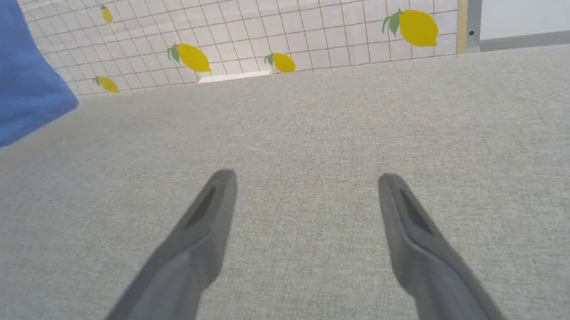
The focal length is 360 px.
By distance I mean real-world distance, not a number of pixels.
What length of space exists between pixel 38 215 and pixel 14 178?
0.098 m

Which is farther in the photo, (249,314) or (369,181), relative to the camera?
(369,181)

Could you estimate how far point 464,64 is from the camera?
1.056 ft

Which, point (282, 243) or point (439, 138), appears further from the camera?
point (439, 138)

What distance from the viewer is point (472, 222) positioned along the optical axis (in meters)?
0.182

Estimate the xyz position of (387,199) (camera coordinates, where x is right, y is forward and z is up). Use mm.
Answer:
(29, 100, -11)

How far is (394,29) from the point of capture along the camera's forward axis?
812 mm

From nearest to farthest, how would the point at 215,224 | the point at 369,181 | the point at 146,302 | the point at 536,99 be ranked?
1. the point at 146,302
2. the point at 215,224
3. the point at 369,181
4. the point at 536,99

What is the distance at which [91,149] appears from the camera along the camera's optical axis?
345 mm

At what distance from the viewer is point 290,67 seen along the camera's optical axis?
944 millimetres

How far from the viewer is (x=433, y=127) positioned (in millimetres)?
249

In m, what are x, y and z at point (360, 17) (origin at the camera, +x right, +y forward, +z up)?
(0.177, 0.817, 0.329)

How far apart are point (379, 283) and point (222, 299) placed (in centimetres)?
7.8

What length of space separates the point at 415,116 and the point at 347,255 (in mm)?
133

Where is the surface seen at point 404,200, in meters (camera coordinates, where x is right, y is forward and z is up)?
(0.032, 0.096, -0.011)

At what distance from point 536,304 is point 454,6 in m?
0.761

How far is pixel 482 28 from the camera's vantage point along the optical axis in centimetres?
93.1

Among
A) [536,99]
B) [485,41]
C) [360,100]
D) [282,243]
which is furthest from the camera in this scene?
[485,41]

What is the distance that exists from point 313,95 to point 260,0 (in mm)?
619

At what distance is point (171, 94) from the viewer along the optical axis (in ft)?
1.374

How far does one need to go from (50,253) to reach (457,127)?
287 mm

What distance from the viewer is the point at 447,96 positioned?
28.0cm

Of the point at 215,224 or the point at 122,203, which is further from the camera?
the point at 122,203
